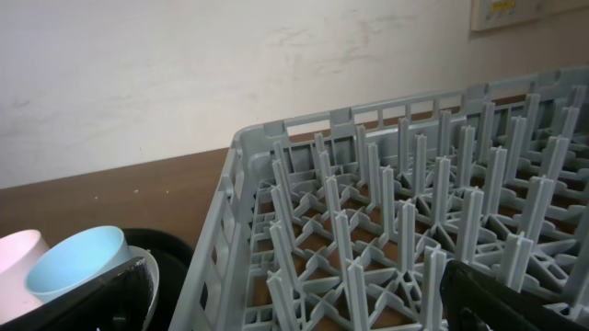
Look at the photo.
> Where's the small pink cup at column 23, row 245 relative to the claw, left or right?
left
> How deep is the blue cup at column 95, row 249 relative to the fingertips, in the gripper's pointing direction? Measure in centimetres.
approx. 15.3 cm
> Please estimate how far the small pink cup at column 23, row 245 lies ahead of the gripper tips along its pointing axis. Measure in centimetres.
approx. 16.5 cm
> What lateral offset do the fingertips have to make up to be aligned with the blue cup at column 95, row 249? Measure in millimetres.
191 mm left
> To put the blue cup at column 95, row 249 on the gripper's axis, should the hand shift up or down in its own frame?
down
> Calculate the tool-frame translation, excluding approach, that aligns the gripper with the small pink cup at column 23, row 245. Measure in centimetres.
27.3 cm left; 12.7 cm down
